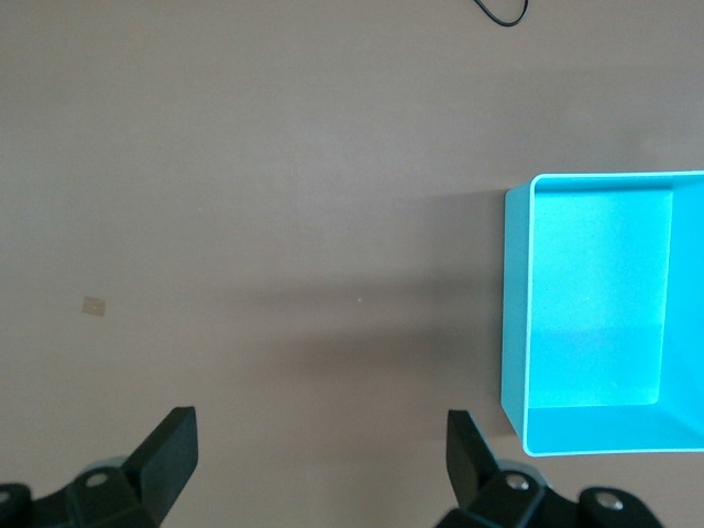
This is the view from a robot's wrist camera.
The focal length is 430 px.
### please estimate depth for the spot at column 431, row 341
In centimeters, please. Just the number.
57.6

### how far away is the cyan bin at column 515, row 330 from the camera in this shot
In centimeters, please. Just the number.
51.5

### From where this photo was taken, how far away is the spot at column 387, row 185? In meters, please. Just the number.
0.552

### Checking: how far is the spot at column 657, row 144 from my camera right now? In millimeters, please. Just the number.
549

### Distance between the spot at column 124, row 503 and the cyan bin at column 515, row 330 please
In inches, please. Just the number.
19.1

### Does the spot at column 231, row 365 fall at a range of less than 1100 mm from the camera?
yes

